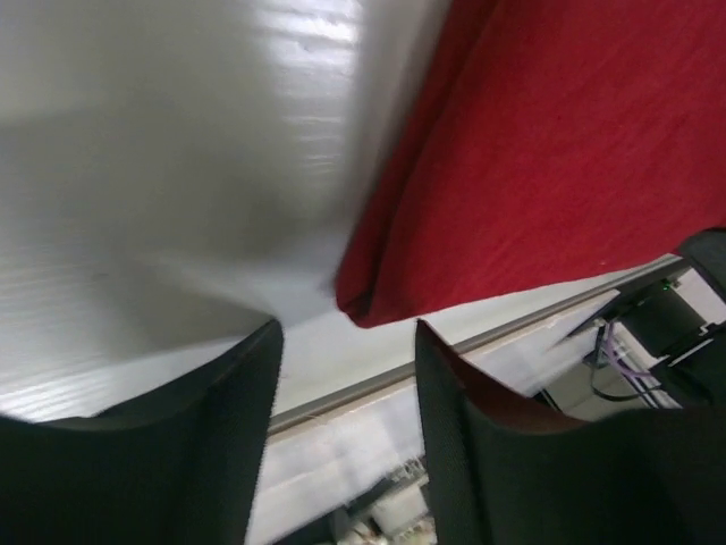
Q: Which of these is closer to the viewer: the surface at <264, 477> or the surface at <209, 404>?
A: surface at <209, 404>
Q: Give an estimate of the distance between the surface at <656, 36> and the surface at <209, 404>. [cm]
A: 14
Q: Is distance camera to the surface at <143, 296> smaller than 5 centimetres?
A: No
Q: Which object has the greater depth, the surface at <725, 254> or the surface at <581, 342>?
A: surface at <581, 342>
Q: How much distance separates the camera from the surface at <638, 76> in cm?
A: 13
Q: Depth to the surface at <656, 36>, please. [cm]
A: 11
